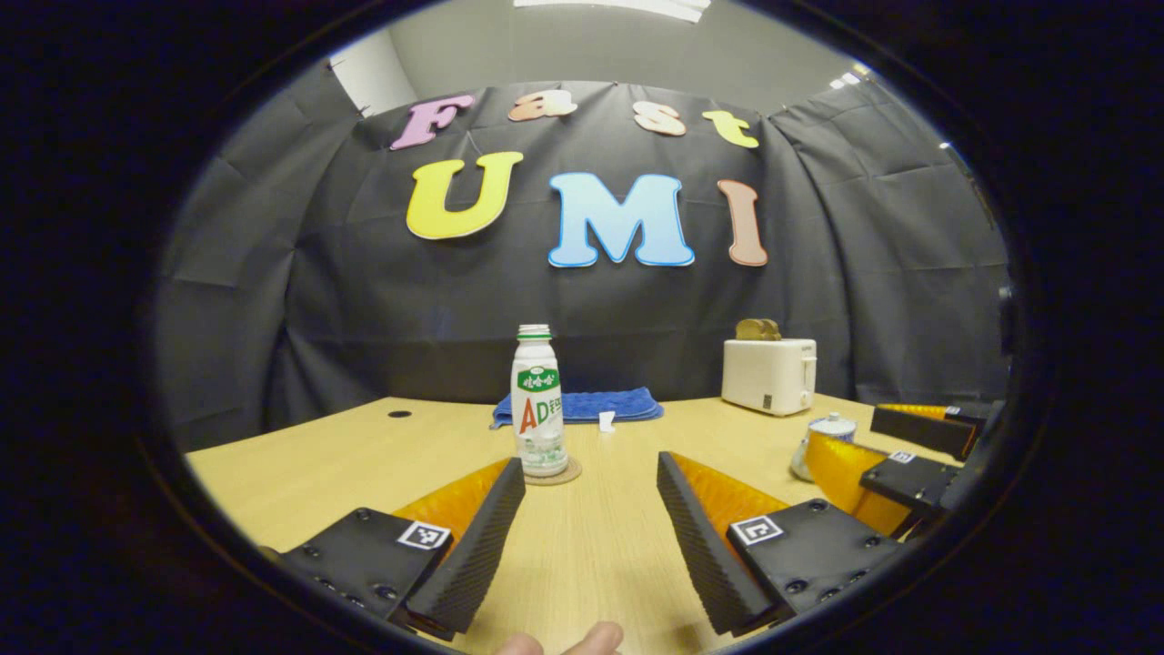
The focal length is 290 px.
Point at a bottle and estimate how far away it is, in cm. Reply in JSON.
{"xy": [535, 380], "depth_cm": 30.9}
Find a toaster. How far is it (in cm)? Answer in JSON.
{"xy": [769, 367], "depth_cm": 49.7}
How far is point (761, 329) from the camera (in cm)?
55.5
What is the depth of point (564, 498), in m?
0.278
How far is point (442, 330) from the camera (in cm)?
65.4
